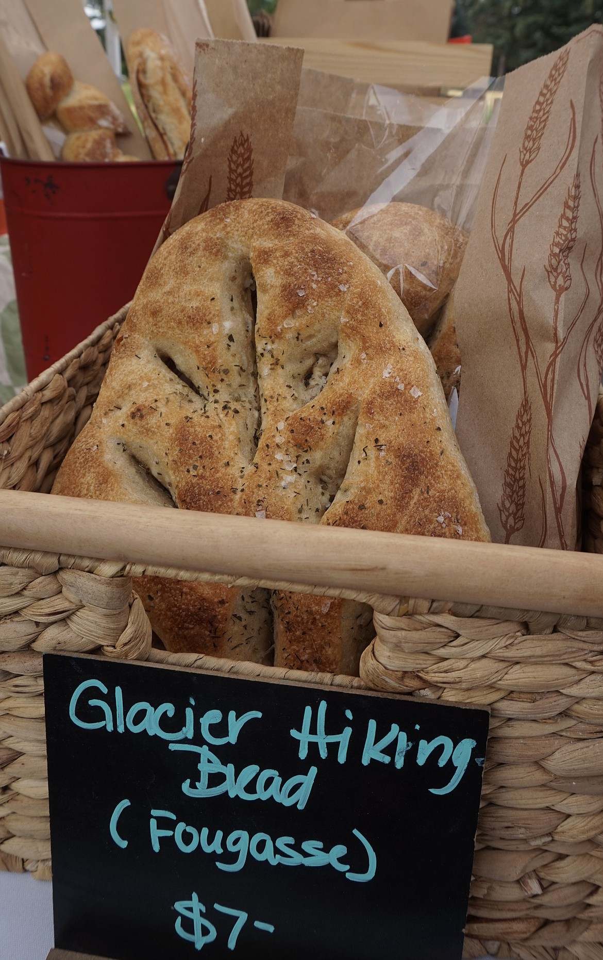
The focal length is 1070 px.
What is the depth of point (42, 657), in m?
0.521
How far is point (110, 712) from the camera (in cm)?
51.1
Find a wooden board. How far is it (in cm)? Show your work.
Location: (397, 60)
Opposite edges: (260, 42), (490, 67)
Size in pixels = √((490 − 260)² + (67 − 42)²) = 231 px
Actual size ≈ 21.0 cm
Distance from the camera = focal length × actual size ÷ size in pixels = 1070 × 21.0 ÷ 231 = 97.3 cm
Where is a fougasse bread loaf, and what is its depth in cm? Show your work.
Location: (272, 418)
Opposite edges: (241, 203), (310, 668)
Size in pixels = √((310 − 241)² + (668 − 203)²) = 470 px
Actual size ≈ 26.7 cm
Distance from the camera = focal length × actual size ÷ size in pixels = 1070 × 26.7 ÷ 470 = 60.8 cm
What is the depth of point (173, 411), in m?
0.624
